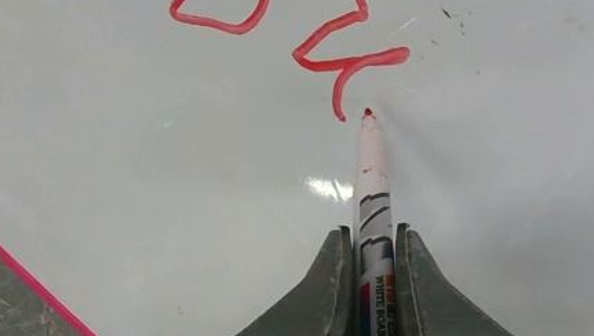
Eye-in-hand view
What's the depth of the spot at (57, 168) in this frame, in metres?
The depth is 0.262 m.
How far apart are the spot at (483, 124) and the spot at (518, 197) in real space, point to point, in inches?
About 1.1 in, straight-line.
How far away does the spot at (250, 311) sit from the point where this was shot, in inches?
10.1 in.
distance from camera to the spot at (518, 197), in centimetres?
Looks like 18.7 cm.
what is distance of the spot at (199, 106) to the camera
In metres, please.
Somewhere near 0.222 m.
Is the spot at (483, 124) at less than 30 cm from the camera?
Yep
